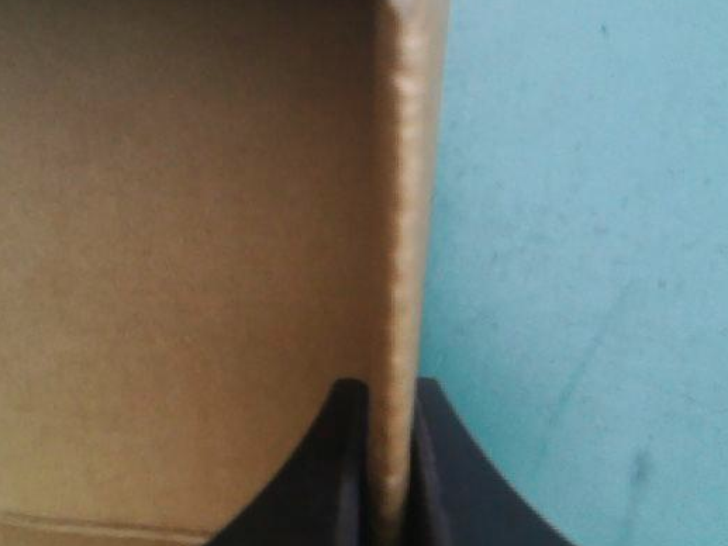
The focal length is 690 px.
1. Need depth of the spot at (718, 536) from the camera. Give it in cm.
22.0 centimeters
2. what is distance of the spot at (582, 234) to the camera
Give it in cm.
23.0 centimeters
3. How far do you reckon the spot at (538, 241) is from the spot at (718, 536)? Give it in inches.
4.2 inches
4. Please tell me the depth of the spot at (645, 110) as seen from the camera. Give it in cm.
23.2 centimeters
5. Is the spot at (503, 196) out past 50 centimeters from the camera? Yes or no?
no
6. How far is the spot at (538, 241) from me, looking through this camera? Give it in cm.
23.1 centimeters
